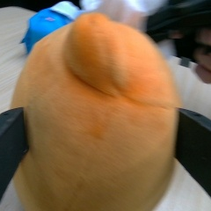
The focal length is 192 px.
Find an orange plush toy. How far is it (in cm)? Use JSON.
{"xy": [97, 123], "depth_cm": 7.6}
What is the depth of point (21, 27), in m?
0.450
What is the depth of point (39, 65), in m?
0.090
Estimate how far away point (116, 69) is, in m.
0.076
